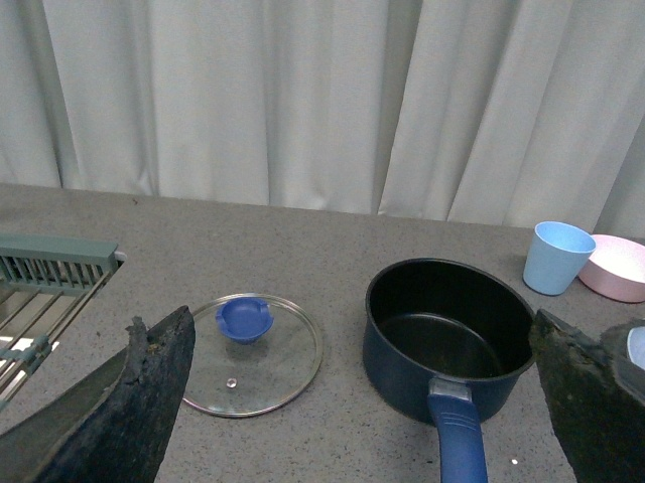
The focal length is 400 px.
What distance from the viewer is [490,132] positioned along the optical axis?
24.15 inches

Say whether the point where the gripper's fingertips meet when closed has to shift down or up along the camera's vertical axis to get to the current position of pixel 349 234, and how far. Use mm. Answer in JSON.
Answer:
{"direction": "up", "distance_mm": 40}

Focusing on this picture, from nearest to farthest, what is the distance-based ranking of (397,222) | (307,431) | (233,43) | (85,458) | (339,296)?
(85,458), (307,431), (339,296), (233,43), (397,222)

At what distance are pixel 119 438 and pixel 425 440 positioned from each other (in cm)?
35.8

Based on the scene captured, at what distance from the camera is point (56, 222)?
652 mm

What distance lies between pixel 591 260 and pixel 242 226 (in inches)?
20.61

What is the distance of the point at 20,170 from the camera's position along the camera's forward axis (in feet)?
2.416

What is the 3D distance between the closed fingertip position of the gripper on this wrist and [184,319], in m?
0.043

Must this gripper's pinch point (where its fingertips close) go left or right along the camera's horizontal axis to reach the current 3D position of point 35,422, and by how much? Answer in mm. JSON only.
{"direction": "left", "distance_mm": 55}

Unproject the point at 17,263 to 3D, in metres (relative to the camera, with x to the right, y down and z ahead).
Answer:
(-0.465, 0.023, 0.607)

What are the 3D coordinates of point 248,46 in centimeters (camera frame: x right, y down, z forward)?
(-10.8, -29.4, 58.3)

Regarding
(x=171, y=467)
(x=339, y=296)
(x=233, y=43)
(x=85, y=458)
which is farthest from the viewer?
(x=233, y=43)

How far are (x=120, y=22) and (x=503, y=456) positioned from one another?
735mm

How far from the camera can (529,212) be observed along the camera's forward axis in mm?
707

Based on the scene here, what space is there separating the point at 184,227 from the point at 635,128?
72.2cm

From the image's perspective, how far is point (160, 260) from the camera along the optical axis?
580mm

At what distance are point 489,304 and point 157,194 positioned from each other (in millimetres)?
599

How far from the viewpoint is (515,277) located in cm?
59.7

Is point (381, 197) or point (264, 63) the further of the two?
point (381, 197)

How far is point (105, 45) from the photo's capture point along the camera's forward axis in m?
0.598

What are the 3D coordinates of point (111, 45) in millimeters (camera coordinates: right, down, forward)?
(-318, -305, 600)

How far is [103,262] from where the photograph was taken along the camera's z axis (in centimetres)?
58.5

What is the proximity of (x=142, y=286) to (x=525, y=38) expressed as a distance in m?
0.613

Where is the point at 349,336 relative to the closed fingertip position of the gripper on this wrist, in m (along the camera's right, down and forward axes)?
(0.021, 0.086, 0.372)

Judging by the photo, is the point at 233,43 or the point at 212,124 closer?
the point at 233,43

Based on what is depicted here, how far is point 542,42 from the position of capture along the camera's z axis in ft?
1.784

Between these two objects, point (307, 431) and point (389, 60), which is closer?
point (307, 431)
